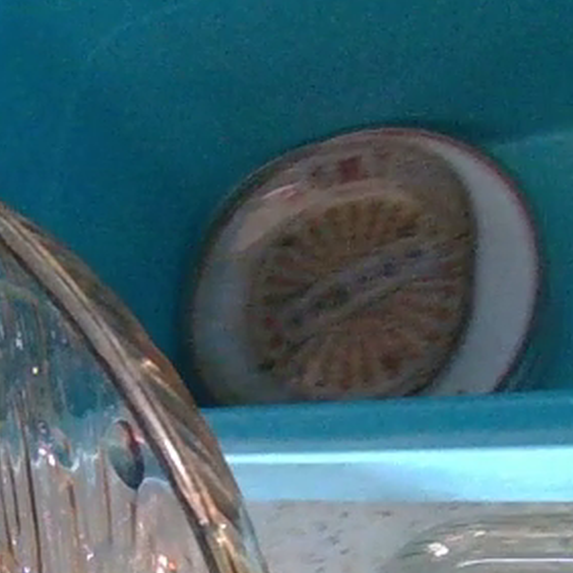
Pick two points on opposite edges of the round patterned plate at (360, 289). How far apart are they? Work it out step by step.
Physical size ≈ 16.8 cm
Edge pixels: (198, 273), (539, 254)
Size in the image = √((539 - 198)² + (273 - 254)²) = 342 px
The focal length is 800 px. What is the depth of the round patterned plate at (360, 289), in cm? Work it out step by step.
Depth = focal length × physical size / size in the image = 800 × 16.8 / 342 = 39.3 cm
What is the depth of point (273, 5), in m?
0.33
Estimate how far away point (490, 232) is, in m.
0.35
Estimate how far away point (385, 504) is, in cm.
36.8
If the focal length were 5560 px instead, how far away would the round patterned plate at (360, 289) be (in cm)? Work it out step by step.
Depth = focal length × physical size / size in the image = 5560 × 16.8 / 342 = 273.1 cm
